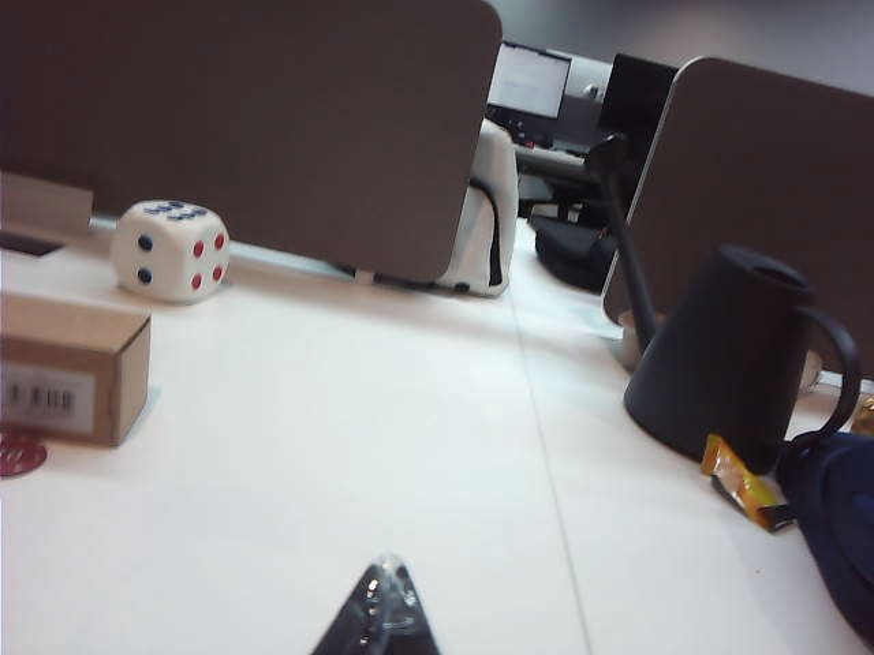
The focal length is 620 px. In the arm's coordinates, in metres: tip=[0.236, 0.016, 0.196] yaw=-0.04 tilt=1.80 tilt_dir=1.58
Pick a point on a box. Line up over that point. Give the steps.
Box: pixel (70, 370)
Spot straight below the gripper: below the picture
Error right in the picture ~ -0.201 m
Error up in the picture ~ 0.261 m
Picture right, in the arm's axes = (cos(yaw), sin(yaw)) = (cos(-0.04), sin(-0.04)) = (0.999, -0.040)
Picture up, in the arm's axes = (-sin(yaw), cos(yaw)) = (0.040, 0.999)
Move = error right * picture right + error up * picture up = -0.201 * (0.999, -0.040) + 0.261 * (0.040, 0.999) = (-0.190, 0.269) m
New position = tip + move = (0.236, 0.016) + (-0.190, 0.269) = (0.046, 0.285) m
Distance to move = sqrt((-0.190)**2 + 0.269**2) = 0.329 m
Lined up to begin with (within 0.02 m)? 0.329 >= 0.02, so no
